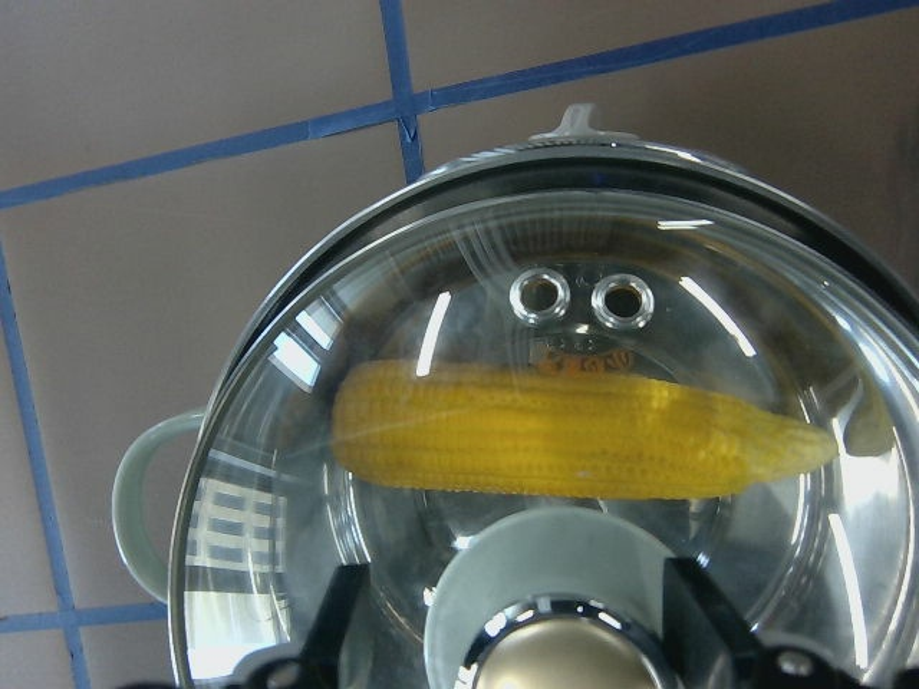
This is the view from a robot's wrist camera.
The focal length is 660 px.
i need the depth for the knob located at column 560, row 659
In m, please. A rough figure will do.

0.14m or so.

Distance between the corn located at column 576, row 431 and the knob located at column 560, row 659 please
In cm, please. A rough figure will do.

It's about 10cm.

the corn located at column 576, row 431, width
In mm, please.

48mm, roughly.

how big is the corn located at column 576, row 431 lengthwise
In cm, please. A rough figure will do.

It's 18cm long.

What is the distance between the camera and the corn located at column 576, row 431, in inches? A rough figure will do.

Somewhere near 9in.

